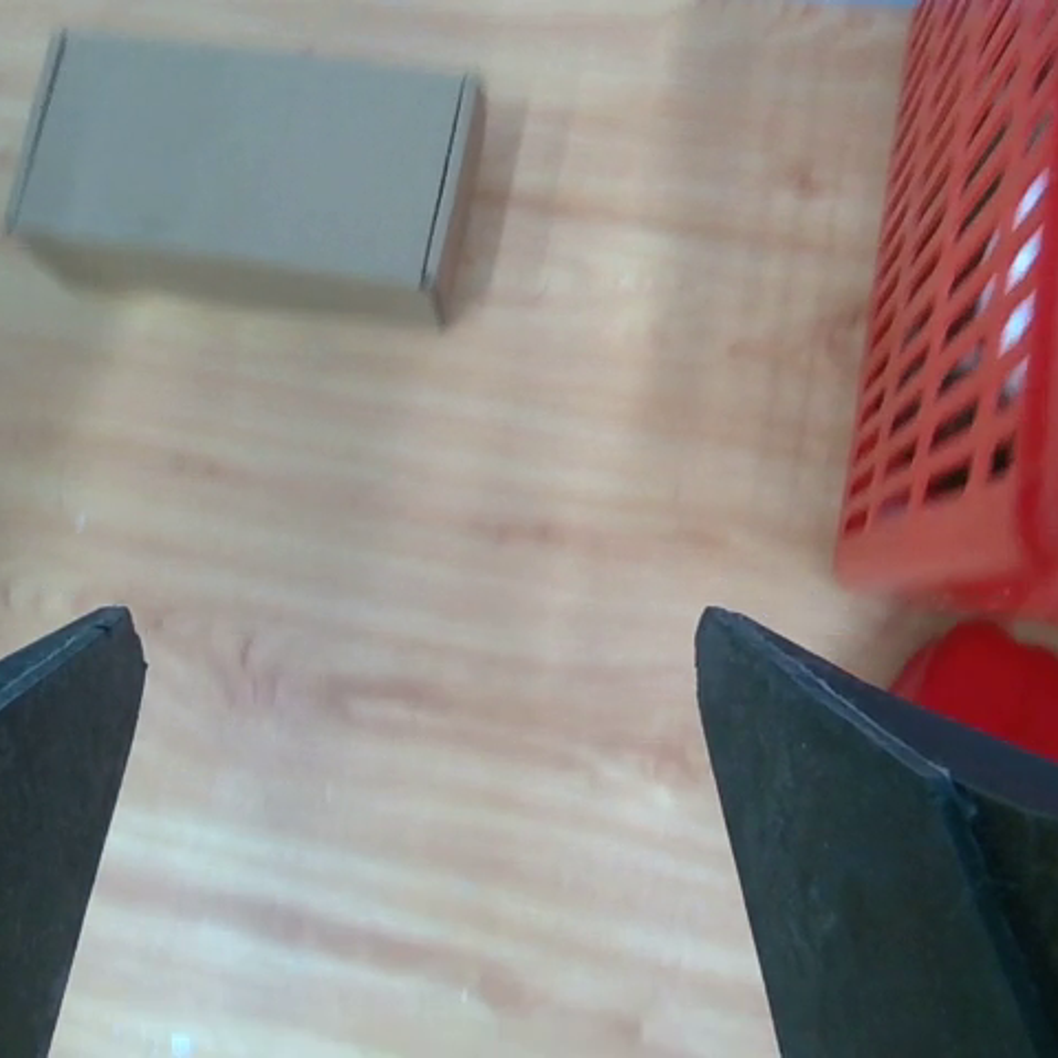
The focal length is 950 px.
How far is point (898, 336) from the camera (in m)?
0.322
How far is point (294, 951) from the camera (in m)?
0.375
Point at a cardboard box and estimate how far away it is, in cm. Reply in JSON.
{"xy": [250, 177], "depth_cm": 37.4}
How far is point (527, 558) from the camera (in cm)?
39.2
